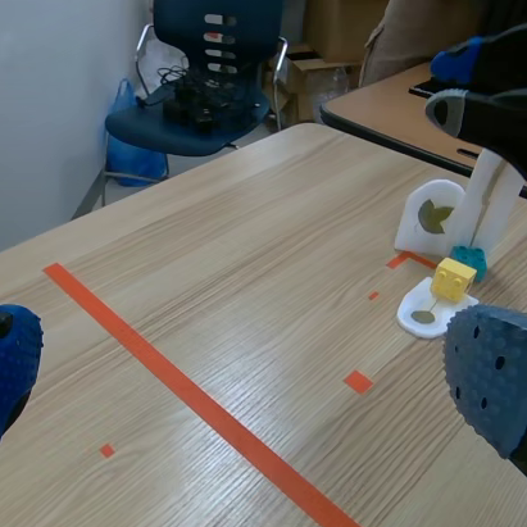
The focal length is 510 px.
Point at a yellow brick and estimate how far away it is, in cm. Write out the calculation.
Position in the image: (451, 284)
Edges: (445, 299), (459, 263)
Size in the image = √((459 − 445)² + (299 − 263)²) = 39 px
True size ≈ 3.9 cm
Distance from the camera = focal length × true size ÷ size in the image = 510 × 3.9 ÷ 39 = 51.0 cm
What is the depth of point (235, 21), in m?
1.64
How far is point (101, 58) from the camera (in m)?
1.86
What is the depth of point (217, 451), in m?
0.38
